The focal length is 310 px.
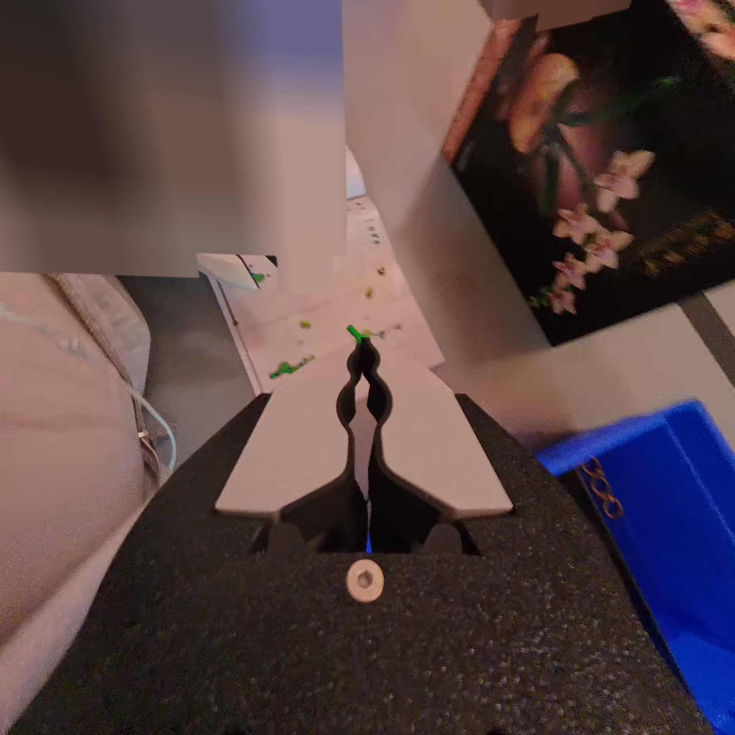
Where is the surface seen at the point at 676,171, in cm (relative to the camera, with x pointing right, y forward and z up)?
(18.6, 18.5, 11.8)

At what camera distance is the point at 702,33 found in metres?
0.160

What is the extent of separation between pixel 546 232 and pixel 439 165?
0.155 m

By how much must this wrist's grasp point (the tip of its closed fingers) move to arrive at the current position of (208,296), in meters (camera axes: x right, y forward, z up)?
(-0.142, 0.135, 0.054)

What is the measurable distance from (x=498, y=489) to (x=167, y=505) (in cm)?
7.0

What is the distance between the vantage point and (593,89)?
206 mm

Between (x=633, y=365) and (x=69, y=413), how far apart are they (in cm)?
48.3

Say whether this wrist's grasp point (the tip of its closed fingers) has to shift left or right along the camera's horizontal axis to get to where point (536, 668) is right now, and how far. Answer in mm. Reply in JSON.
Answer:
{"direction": "right", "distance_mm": 24}

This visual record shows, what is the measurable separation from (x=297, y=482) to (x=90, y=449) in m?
0.167

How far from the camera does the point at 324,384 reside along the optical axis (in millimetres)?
98

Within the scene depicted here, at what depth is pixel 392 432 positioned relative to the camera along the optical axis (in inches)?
3.20

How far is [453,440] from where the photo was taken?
7.9cm

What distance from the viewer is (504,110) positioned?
26.9 centimetres

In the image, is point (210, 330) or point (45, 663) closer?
point (45, 663)

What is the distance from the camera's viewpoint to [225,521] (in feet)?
0.201

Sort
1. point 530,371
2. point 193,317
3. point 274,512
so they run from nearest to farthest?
point 274,512
point 193,317
point 530,371

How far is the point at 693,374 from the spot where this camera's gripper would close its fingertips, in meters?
0.425

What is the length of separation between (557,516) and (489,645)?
3.0cm

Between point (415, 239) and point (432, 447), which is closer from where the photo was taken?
point (432, 447)

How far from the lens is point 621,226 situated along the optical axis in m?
0.223

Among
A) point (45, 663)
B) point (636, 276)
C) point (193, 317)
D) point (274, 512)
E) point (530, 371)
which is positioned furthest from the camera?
point (530, 371)

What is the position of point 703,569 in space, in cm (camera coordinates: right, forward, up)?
(26.4, 24.3, -15.9)

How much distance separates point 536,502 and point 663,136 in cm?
24.9

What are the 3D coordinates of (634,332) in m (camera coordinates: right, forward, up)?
(0.301, 0.349, 0.040)

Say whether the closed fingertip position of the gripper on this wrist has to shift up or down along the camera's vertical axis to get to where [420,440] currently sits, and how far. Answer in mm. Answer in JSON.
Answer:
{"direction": "down", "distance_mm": 29}

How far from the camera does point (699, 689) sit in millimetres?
228

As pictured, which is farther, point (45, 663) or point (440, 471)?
point (45, 663)
